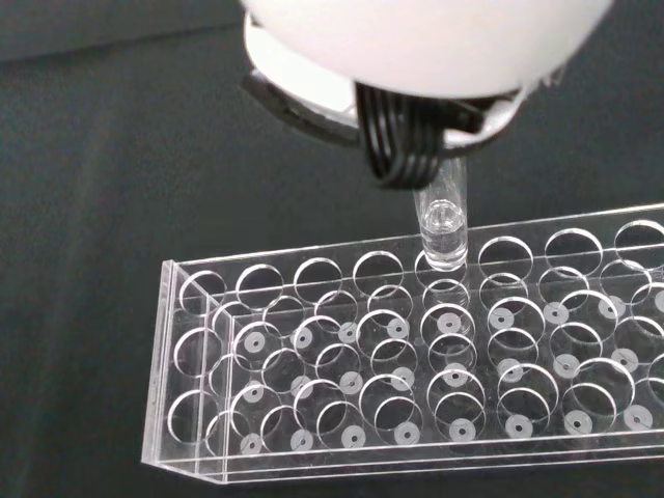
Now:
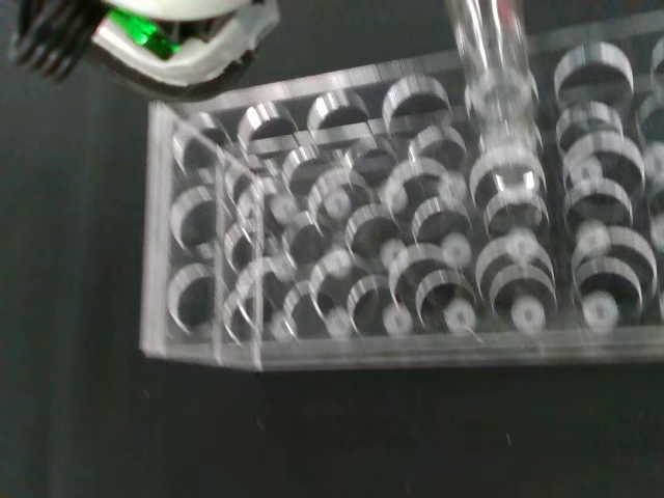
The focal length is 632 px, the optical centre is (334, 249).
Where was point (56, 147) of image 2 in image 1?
[31, 285]
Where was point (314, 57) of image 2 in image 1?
[274, 224]
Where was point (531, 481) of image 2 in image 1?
out of view
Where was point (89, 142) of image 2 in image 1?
[64, 282]
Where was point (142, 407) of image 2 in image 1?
out of view
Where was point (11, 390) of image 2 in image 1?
out of view
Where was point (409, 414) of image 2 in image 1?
out of view
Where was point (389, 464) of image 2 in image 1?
out of view
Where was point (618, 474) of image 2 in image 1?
out of view
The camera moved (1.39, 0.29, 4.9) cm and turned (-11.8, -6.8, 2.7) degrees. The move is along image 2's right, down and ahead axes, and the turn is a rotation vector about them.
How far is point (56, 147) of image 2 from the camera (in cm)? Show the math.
In image 1: (31, 285)
Lens distortion: small
With the camera's turn undone = (31, 285) rotated by (11.8, 6.8, -2.7) degrees = (116, 167)
Shift in x = 116 − 56 = 60 px
Pixels from centre = 116 − 334 = -218 px
Depth = (focal length × move right − pixels from centre × move ahead) ÷ shift = (632 × 1.39 − (-218) × 4.9) ÷ 60 = (878.48 − (-1068.2)) ÷ 60 = 1946.68 ÷ 60 = 32.4 cm
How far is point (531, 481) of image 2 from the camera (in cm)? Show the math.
In image 1: out of view, so can't triangulate
Estimated depth ≈ 21.8 cm
